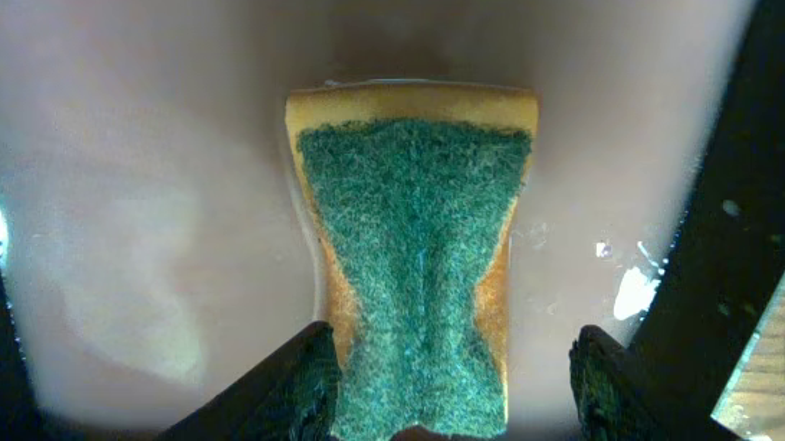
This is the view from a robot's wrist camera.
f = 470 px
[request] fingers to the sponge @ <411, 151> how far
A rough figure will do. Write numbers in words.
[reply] four centimetres
